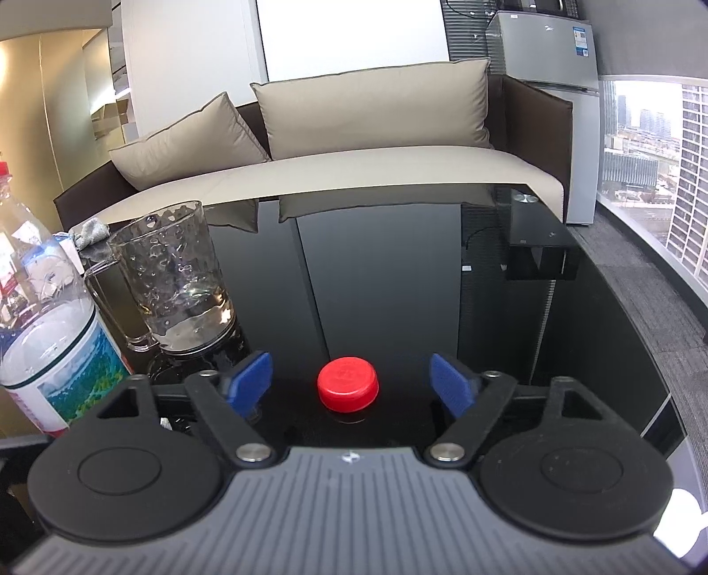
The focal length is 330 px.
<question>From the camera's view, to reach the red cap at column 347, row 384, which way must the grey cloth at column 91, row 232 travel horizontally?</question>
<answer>right</answer>
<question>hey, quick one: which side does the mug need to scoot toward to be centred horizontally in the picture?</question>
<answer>right</answer>
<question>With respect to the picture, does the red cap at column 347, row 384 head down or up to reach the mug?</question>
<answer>up</answer>
